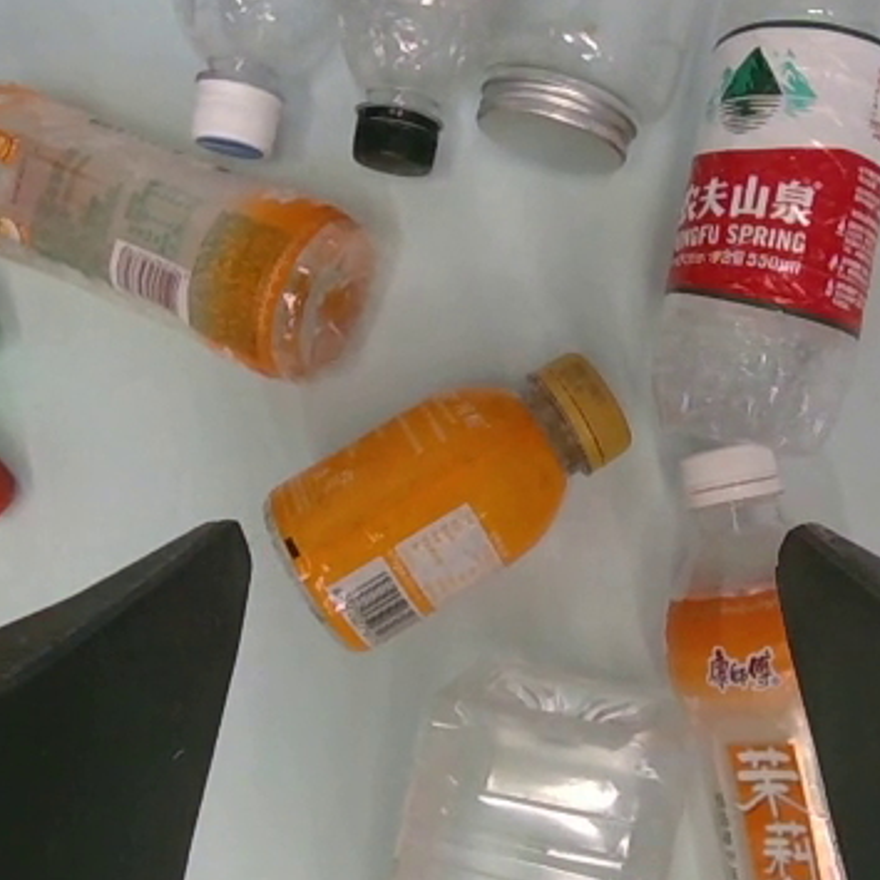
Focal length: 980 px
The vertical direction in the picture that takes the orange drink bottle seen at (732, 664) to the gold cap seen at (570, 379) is up.
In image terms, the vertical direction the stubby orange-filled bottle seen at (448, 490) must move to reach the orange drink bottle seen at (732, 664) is down.
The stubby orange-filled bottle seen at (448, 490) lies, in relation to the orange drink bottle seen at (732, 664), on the left side of it in the image.
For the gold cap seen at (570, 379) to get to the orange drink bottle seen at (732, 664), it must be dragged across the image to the right.
